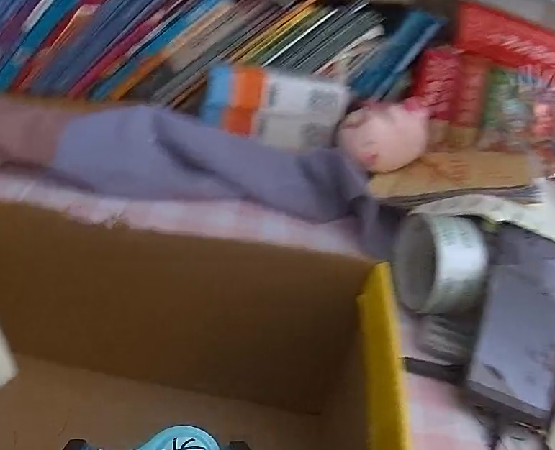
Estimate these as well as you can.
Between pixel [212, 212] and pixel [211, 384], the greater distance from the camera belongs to pixel [212, 212].
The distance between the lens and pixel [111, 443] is 27 centimeters.
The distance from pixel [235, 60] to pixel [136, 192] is 21 centimeters.
